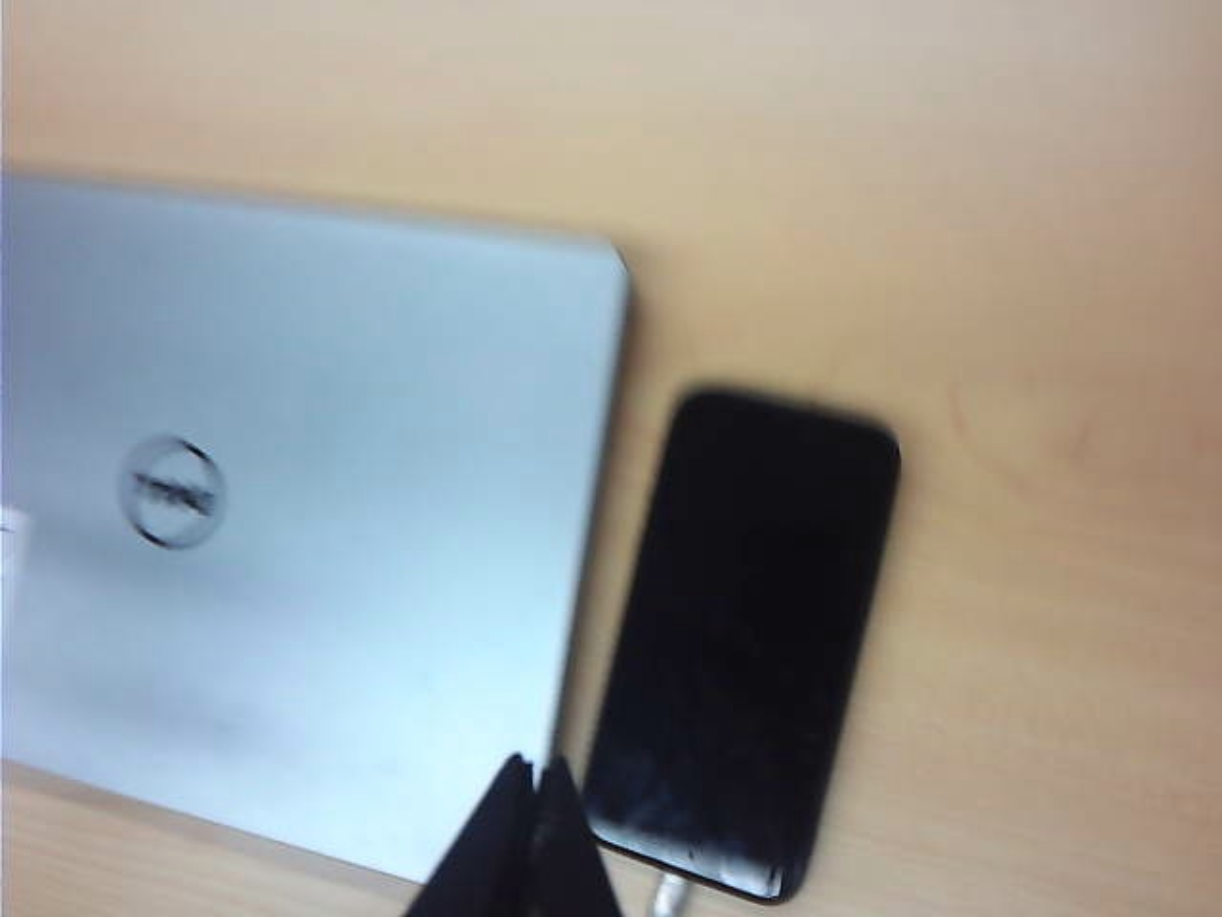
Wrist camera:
Looking at the phone, how wide is it?
a: 5.5 cm b: 7.8 cm
b
What's the real length of the phone, longest dimension?
a: 16.2 cm b: 9.4 cm
a
